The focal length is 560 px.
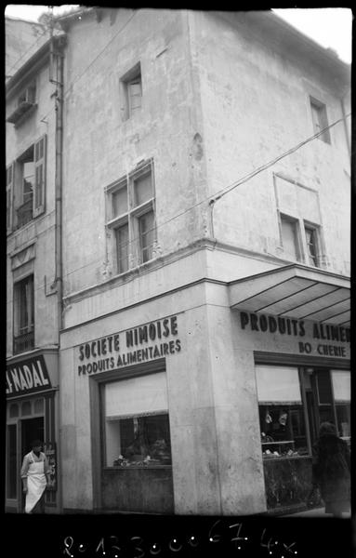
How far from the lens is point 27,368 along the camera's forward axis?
13.2 metres

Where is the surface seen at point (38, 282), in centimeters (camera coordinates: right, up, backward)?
(-351, -8, -1415)

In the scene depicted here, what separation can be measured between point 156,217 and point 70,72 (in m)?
5.58

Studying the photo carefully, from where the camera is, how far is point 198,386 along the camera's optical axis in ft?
30.8

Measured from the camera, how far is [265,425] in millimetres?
9930

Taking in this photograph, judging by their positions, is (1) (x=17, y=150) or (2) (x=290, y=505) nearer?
(2) (x=290, y=505)

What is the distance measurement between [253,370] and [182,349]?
4.27 ft

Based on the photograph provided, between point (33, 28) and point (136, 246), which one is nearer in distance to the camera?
point (136, 246)

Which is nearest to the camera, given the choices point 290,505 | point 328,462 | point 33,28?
point 328,462

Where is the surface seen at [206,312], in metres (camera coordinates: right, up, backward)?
(0.48, -0.55, -9.41)

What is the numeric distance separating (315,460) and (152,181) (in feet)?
20.2

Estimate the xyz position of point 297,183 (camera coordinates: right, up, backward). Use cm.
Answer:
(261, 208, -1224)

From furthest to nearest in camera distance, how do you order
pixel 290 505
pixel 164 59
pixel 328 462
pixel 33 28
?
pixel 33 28, pixel 164 59, pixel 290 505, pixel 328 462

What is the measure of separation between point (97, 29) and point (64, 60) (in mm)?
1518

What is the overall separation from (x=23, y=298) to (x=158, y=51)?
23.5 ft

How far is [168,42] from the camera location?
11.4m

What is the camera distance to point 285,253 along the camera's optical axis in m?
11.7

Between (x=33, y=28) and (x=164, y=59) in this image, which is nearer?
(x=164, y=59)

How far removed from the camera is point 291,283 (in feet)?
29.6

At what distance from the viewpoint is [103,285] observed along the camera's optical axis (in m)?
12.0

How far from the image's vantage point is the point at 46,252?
1409cm

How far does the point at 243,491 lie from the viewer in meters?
8.93

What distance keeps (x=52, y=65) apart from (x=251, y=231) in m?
7.51
